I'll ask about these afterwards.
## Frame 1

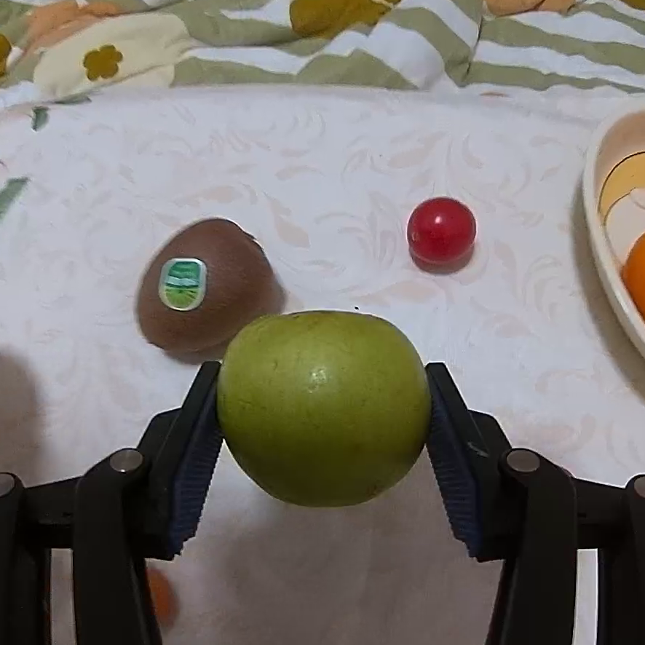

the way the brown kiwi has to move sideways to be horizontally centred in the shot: right.
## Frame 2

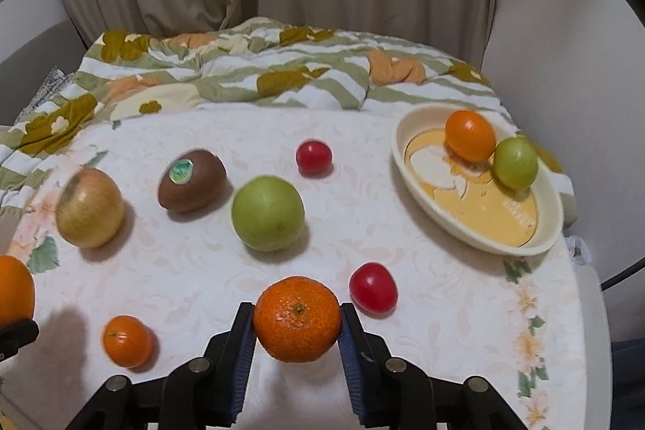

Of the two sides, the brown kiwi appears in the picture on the left.
